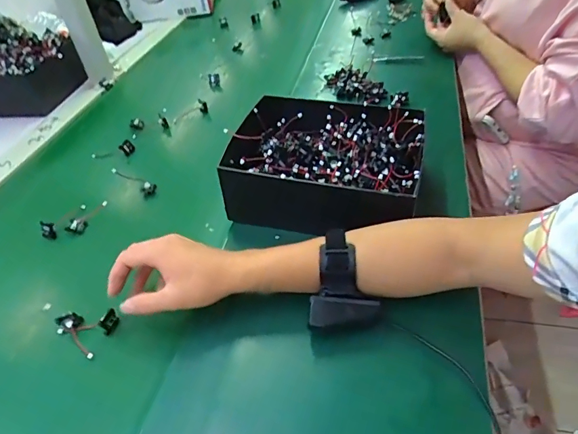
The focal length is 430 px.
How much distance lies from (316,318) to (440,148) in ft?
1.927

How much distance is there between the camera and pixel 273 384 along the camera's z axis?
41.9 cm

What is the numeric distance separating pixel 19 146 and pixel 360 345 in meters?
0.704

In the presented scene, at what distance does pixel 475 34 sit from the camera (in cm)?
83.9

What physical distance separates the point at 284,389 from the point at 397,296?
14.6cm

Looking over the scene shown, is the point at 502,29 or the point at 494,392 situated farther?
the point at 494,392

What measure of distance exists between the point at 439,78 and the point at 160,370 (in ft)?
2.708

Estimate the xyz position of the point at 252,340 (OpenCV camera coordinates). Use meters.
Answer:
(-0.038, 0.128, 0.450)

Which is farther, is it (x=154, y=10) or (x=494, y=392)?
(x=154, y=10)

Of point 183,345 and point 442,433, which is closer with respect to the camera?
point 442,433

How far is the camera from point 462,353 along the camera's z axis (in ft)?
1.339

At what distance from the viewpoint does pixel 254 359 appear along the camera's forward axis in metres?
0.437

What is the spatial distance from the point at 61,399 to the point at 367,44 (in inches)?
35.80

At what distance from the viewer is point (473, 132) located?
2.967 ft

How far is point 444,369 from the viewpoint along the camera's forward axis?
40.5 cm

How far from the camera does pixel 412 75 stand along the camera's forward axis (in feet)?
3.032

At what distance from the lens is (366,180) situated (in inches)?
20.32

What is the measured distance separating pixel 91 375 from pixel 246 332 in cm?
15.8

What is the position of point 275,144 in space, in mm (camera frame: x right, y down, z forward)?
(-16, -89, 531)

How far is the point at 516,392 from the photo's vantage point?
1056 mm

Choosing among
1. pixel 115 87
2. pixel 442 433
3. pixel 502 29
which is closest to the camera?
pixel 442 433

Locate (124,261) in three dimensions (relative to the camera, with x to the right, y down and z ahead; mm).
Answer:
(-166, 45, 443)

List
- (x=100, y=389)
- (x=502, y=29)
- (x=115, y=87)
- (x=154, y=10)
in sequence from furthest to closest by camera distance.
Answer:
(x=154, y=10) → (x=115, y=87) → (x=502, y=29) → (x=100, y=389)
